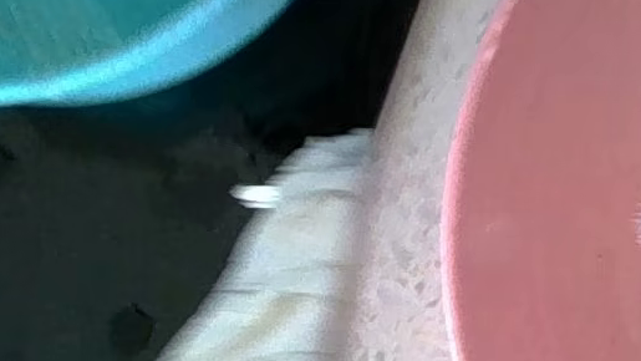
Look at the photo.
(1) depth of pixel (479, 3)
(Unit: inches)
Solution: about 7.4 in
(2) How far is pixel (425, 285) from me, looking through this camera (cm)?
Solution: about 18.6 cm
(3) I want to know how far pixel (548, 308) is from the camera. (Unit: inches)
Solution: about 6.3 in
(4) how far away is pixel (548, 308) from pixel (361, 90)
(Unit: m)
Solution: about 0.065 m
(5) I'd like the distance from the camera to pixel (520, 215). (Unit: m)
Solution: about 0.161 m
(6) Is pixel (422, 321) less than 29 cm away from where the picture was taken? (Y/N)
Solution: Y
